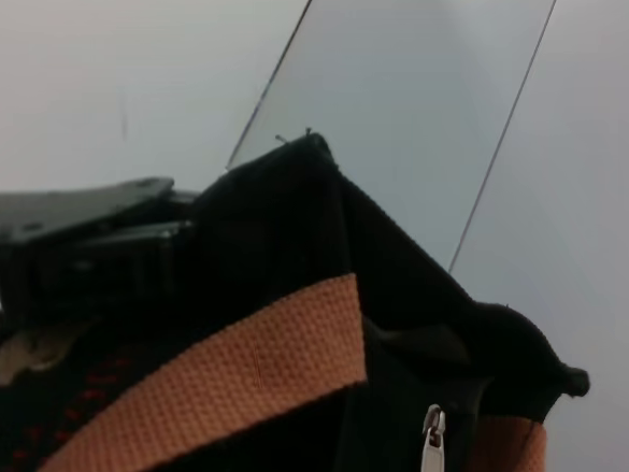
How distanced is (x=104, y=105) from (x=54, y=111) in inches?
2.46

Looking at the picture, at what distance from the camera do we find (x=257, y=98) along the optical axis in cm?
95.7

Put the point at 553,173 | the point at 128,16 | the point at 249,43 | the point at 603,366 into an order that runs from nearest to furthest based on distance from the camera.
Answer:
the point at 603,366
the point at 553,173
the point at 128,16
the point at 249,43

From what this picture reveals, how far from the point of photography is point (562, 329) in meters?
0.572

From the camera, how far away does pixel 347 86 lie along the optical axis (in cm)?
88.2

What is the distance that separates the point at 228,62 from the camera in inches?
35.85

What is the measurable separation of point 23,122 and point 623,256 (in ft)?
2.023

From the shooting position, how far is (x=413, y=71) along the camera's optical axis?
32.26 inches

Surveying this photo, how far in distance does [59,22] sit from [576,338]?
2.043 feet

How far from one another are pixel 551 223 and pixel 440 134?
185 millimetres

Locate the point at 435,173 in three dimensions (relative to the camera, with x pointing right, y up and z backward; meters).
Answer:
(0.137, 0.070, -0.729)

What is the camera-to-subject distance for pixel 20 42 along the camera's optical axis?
700 mm

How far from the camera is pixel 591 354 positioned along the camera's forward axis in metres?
0.548

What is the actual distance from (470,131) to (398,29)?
8.85 inches

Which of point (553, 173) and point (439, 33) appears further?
point (439, 33)

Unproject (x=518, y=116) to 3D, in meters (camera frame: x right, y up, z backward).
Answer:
(0.218, 0.128, -0.694)

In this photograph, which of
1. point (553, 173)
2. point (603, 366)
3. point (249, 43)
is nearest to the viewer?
point (603, 366)

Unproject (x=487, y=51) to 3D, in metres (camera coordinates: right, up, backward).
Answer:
(0.202, 0.216, -0.760)

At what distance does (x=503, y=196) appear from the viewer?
665mm

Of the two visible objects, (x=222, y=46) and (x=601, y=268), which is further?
(x=222, y=46)

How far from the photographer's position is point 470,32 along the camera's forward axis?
789mm

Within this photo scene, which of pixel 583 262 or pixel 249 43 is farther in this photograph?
pixel 249 43

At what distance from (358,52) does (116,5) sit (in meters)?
0.318
